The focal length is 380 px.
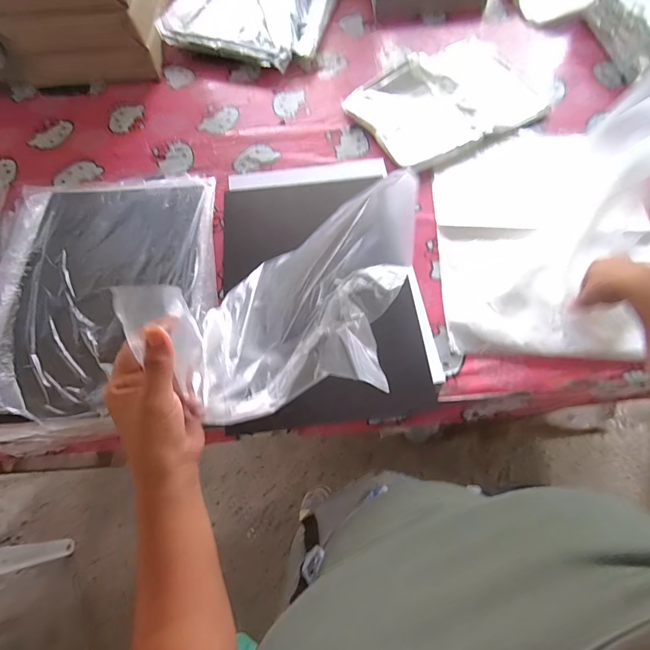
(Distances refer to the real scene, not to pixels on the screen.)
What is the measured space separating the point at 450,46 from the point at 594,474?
1.322 metres

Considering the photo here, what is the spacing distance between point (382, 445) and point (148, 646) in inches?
40.98

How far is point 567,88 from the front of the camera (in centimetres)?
72.2

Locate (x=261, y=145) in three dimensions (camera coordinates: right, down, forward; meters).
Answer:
(-0.118, -0.334, 0.708)

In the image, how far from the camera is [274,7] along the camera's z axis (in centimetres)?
82.9

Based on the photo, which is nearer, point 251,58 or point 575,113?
point 575,113

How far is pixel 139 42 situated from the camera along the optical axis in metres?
0.737

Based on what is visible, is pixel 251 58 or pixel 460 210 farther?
pixel 251 58

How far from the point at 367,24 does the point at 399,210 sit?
77.3 centimetres

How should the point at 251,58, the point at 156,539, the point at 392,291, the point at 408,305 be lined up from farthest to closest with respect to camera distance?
the point at 251,58
the point at 408,305
the point at 392,291
the point at 156,539

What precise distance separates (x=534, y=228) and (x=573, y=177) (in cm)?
8.0

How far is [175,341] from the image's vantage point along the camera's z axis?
0.302m

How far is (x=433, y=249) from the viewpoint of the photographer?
0.596m

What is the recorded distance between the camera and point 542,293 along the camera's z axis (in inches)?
21.30

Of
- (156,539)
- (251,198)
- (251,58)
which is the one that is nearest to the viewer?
(156,539)

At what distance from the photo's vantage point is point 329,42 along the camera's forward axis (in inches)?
33.87

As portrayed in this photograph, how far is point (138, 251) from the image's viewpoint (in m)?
0.576

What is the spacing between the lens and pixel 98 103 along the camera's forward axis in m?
0.775

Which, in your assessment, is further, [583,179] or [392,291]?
[583,179]

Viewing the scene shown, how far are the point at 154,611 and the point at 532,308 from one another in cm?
54.3

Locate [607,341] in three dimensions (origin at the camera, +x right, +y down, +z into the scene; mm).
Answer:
(376, 21, 507)

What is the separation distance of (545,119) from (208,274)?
0.688m

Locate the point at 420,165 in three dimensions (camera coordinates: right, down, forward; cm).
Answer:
(16.1, -26.8, 64.2)
